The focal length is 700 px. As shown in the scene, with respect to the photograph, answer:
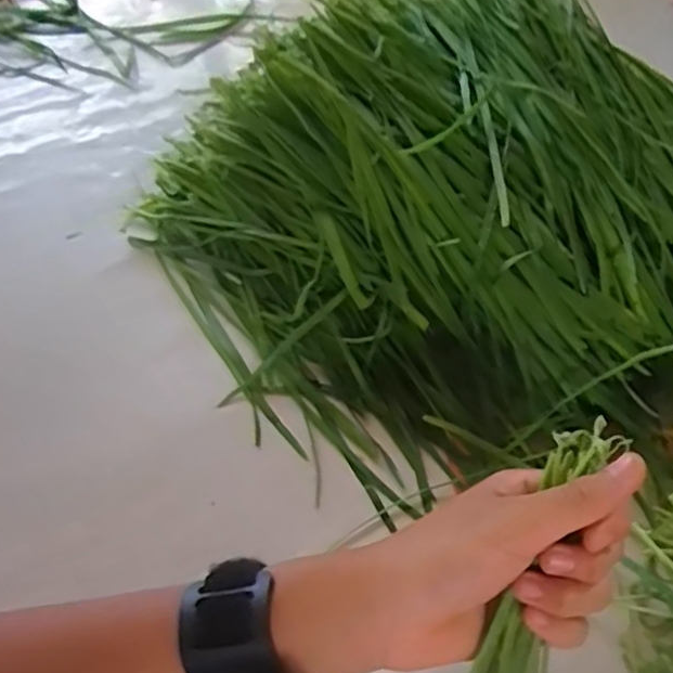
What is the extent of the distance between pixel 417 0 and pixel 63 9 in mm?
301

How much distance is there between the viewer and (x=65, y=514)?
1.229 ft

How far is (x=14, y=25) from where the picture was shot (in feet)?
2.012

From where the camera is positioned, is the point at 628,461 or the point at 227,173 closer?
the point at 628,461

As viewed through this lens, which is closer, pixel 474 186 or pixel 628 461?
pixel 628 461

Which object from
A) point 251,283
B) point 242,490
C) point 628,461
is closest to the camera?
point 628,461

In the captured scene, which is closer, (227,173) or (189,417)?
(189,417)

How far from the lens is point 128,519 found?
0.375 meters

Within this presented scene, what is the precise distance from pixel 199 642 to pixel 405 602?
0.079 m

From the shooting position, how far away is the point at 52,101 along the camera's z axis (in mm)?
612

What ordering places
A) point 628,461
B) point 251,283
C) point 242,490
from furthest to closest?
point 251,283, point 242,490, point 628,461

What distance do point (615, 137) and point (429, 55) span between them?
12.6cm

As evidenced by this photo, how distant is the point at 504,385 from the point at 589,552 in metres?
0.153

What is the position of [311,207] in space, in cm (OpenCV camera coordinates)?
(-1.3, -7.3, 42.4)

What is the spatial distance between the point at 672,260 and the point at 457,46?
0.195 metres

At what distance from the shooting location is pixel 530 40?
0.465m

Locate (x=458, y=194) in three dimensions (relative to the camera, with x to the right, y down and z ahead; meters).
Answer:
(0.070, -0.078, 0.400)

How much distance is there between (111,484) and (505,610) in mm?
222

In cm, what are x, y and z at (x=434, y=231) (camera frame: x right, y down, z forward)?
(5.6, -5.7, 39.9)

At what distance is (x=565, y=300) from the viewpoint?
39.0cm

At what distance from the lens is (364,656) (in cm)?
26.4

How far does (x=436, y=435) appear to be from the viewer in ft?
1.291

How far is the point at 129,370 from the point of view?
1.431ft
